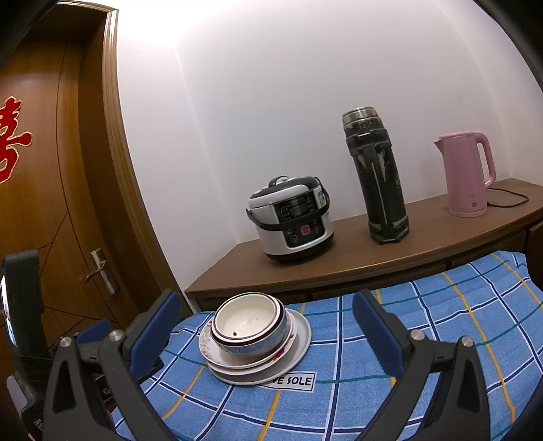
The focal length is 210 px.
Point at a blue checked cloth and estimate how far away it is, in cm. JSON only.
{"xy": [343, 388], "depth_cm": 20.2}
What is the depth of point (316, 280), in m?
0.440
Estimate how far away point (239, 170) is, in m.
0.844
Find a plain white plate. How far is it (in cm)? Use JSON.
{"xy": [302, 339], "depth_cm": 32.5}
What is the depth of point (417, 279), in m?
0.359
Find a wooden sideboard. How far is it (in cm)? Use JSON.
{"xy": [440, 242], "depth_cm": 34.1}
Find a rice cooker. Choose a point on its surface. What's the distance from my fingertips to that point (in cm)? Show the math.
Where the fingertips would meet: at (266, 289), depth ~ 12.9 cm
Rice cooker: at (289, 215), depth ~ 49.4 cm
Ahead = object depth - fingertip depth = 49.4 - 12.9 = 36.5 cm
Right of the fingertips ~ 5.6 cm
Down from the fingertips ~ -7.7 cm
Straight-line distance = sqrt(ahead**2 + right**2 + down**2) = sqrt(36.5**2 + 5.6**2 + (-7.7)**2) = 37.7 cm
